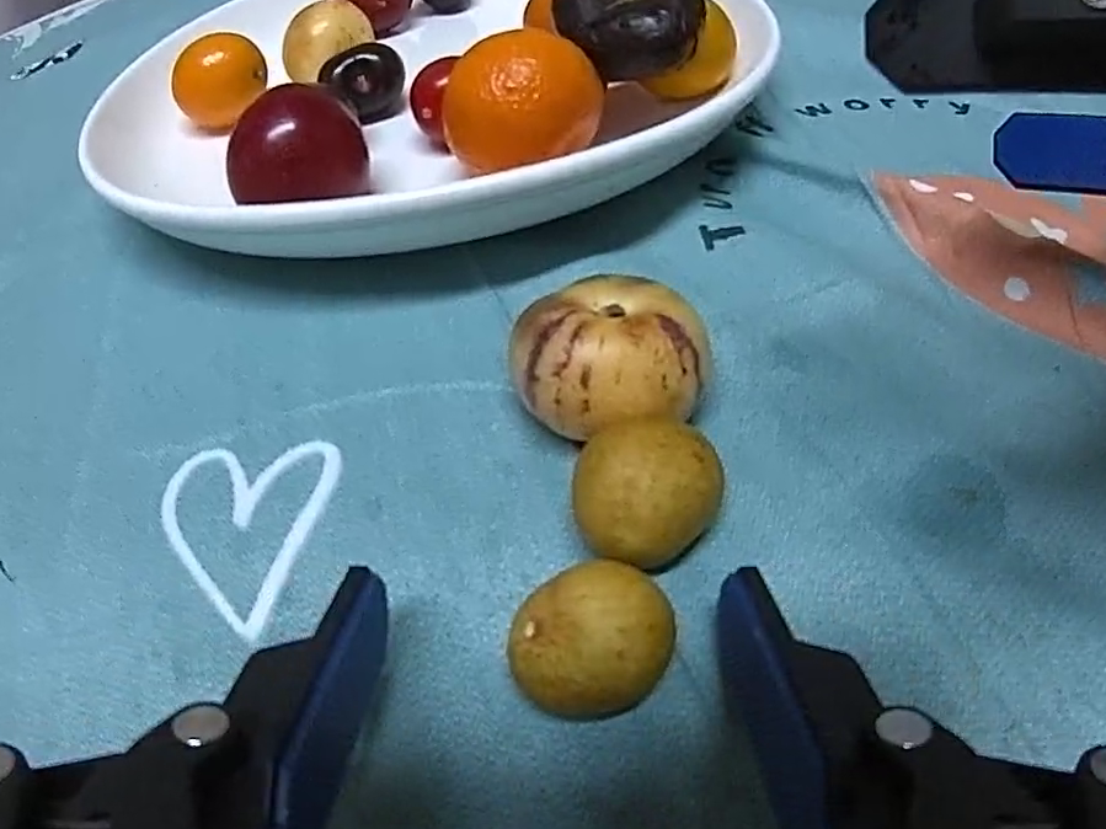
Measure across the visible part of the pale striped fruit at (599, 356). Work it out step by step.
Actual size ≈ 4.0 cm
Edges: (511, 375), (706, 334)
Size in the image = √((706 - 511)² + (375 - 334)²) = 199 px
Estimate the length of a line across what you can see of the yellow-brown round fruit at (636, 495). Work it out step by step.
Actual size ≈ 2.8 cm
Edges: (571, 495), (724, 495)
Size in the image = 724 - 571 = 153 px
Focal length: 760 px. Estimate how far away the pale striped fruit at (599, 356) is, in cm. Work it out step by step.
Depth = focal length · actual size / size in the image = 760 · 4.0 / 199 = 15.3 cm
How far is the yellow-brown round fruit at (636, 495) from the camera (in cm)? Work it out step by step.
Depth = focal length · actual size / size in the image = 760 · 2.8 / 153 = 13.9 cm
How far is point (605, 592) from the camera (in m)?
0.115
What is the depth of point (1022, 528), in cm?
13.3
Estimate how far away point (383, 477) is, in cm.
15.6
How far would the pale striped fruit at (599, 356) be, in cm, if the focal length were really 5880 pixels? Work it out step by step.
Depth = focal length · actual size / size in the image = 5880 · 4.0 / 199 = 118.2 cm
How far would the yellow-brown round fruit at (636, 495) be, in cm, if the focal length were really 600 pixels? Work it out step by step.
Depth = focal length · actual size / size in the image = 600 · 2.8 / 153 = 11.0 cm
